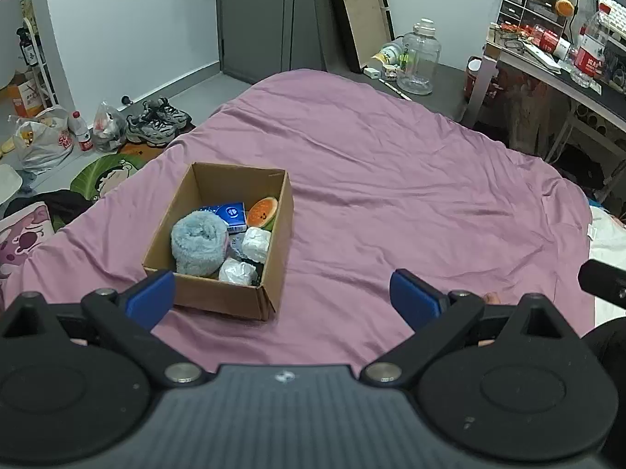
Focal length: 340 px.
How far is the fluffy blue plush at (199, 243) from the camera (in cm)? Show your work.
True size: about 7.4 cm
Endpoints: (171, 243), (227, 243)
Size in the image = 227 - 171 = 56 px
Distance = focal length * true size / size in the image = 340 * 7.4 / 56 = 44.9 cm
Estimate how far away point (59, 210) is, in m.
1.059
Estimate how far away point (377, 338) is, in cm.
39.6
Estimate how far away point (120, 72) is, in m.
1.392
